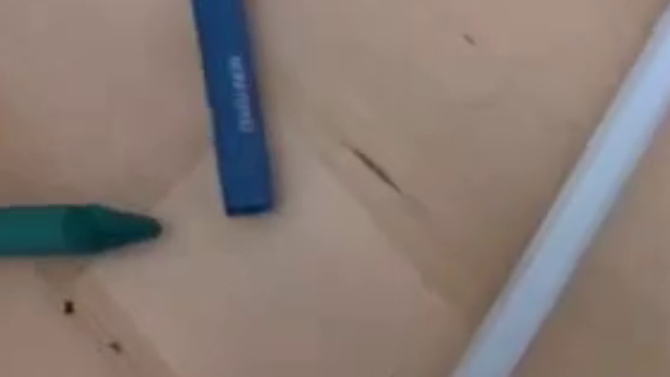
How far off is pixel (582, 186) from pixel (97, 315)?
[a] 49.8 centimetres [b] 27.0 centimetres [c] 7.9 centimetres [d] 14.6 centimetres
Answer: [c]
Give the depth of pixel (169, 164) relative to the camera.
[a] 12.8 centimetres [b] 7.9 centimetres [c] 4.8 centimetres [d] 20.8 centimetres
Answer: [a]
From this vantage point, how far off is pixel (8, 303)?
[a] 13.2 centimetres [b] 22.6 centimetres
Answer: [a]
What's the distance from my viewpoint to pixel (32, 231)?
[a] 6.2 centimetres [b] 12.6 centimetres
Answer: [b]
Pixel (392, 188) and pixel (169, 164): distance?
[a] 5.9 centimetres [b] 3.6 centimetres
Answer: [b]
